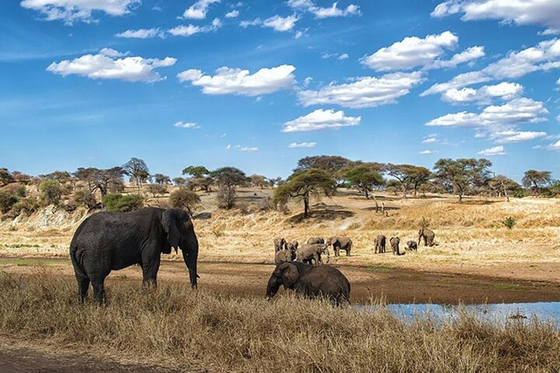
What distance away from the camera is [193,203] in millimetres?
70688

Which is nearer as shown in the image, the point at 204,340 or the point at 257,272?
the point at 204,340

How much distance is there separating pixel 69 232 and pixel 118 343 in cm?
6276

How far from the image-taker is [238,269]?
30.5 metres

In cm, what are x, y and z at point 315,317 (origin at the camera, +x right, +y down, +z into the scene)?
(60, 224, 959)

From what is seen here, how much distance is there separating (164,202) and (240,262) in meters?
40.0

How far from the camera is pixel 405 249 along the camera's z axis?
126 ft

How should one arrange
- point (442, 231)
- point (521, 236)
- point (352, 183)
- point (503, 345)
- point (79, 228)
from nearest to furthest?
point (503, 345), point (79, 228), point (521, 236), point (442, 231), point (352, 183)

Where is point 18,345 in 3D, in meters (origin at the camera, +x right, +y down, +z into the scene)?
(-4.52, 2.76, 9.76)

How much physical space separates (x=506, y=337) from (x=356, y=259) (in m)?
26.1

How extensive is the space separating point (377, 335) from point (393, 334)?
239 millimetres

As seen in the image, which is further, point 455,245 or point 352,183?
point 352,183

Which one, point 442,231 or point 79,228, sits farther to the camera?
point 442,231

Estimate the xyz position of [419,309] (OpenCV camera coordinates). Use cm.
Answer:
(434, 383, 1752)

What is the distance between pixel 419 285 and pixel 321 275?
33.5 ft

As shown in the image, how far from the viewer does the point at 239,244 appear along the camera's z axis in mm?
48094

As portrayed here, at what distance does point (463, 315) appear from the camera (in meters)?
9.08

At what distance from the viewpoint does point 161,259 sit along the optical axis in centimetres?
3994

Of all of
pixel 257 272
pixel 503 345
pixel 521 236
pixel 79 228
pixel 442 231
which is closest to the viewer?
pixel 503 345

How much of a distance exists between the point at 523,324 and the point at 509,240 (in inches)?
1230

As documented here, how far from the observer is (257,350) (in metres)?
8.57

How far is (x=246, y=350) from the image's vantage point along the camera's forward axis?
8.91 metres

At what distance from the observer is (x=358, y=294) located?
2086 cm
